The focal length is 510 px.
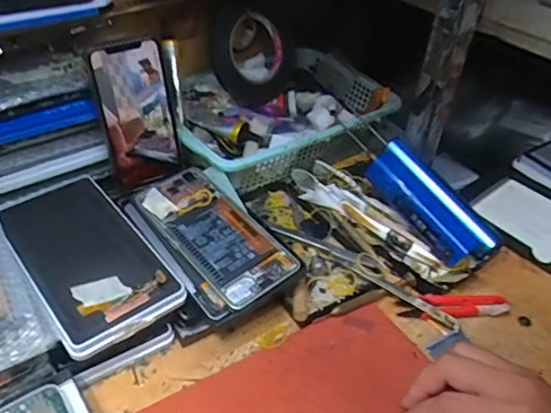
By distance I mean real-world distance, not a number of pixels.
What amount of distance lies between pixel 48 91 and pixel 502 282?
0.453 m

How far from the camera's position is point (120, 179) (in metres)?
0.503

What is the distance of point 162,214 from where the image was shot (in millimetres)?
462

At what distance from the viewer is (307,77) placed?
0.690 metres

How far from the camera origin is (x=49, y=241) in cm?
42.5

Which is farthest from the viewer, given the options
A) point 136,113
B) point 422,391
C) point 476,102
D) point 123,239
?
point 476,102

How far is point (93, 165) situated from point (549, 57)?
41.6 centimetres

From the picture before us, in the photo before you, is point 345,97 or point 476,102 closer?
point 345,97

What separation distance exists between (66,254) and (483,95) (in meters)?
0.751

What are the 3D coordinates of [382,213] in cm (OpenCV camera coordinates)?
(11.3, 0.7, 55.1)

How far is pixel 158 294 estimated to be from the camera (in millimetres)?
404

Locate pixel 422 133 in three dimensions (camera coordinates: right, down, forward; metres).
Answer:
(0.150, -0.075, 0.530)

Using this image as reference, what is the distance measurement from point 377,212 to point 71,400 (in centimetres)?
34.7

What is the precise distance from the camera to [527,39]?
42.6 centimetres

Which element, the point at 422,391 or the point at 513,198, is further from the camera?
the point at 513,198

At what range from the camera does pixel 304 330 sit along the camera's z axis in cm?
44.2

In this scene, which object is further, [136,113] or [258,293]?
[136,113]

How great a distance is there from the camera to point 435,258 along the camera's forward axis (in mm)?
505

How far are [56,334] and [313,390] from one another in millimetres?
199

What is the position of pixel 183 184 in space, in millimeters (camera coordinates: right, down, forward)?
(-89, -21, 493)

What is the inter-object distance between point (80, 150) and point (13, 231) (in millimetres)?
110

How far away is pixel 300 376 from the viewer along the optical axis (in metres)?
0.410

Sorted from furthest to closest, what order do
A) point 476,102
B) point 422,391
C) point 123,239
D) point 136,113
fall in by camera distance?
point 476,102 → point 136,113 → point 123,239 → point 422,391
